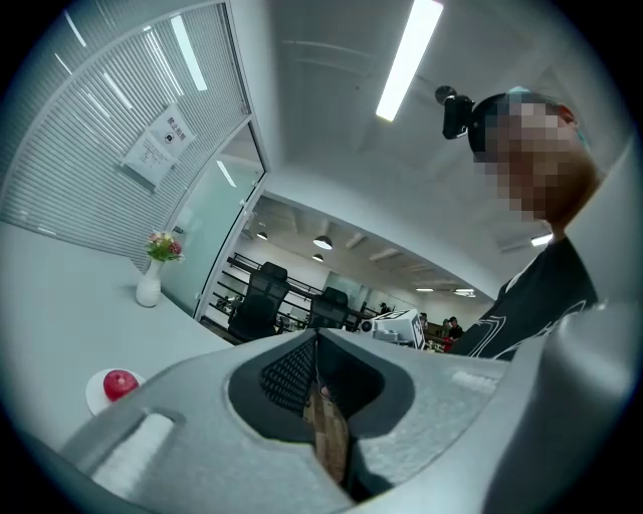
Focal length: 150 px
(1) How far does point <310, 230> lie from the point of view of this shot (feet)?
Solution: 15.4 ft
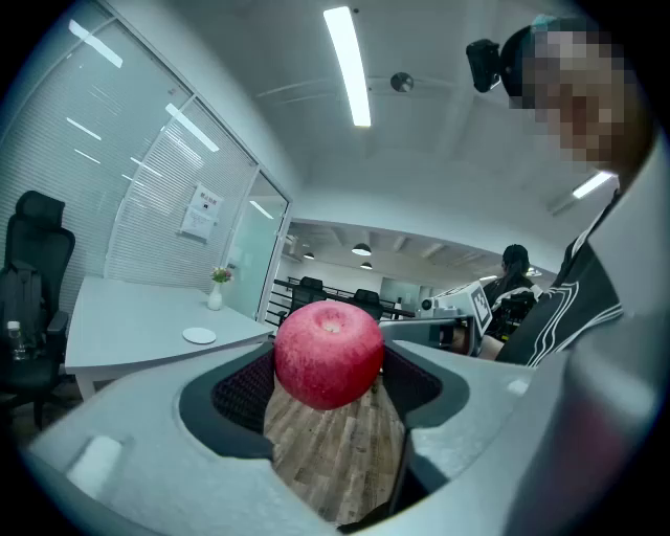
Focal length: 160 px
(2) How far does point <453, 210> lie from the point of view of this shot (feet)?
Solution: 7.1 ft
